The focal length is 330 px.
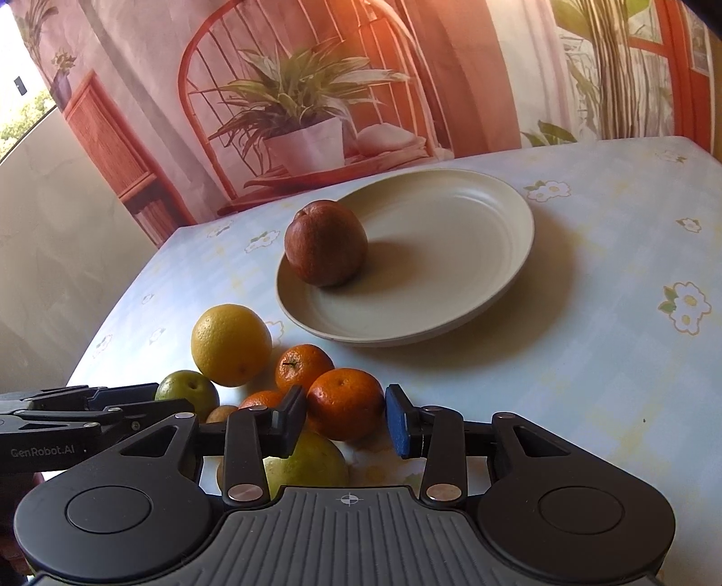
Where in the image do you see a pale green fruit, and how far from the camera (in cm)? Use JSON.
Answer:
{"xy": [312, 464], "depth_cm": 13.1}

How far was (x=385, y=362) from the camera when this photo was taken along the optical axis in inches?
7.90

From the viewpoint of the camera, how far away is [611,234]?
0.188 metres

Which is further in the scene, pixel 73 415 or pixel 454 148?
pixel 454 148

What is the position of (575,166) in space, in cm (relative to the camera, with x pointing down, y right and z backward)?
(-15.0, 23.3, -25.9)

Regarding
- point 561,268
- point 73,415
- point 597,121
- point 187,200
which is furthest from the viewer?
point 187,200

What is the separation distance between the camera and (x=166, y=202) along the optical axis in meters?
0.641

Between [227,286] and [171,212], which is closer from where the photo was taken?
[227,286]

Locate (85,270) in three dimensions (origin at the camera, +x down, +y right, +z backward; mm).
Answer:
(-135, -801, -809)

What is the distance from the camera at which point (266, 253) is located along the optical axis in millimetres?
355

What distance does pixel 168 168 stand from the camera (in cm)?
57.3

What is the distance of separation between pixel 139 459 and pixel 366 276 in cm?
21.3

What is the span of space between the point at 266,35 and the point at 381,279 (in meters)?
0.412

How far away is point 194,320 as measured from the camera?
0.323 meters

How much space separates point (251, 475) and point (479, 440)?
0.202 feet

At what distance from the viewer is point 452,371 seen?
178 millimetres

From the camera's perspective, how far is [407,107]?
0.408 meters

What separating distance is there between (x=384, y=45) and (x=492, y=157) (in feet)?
0.699
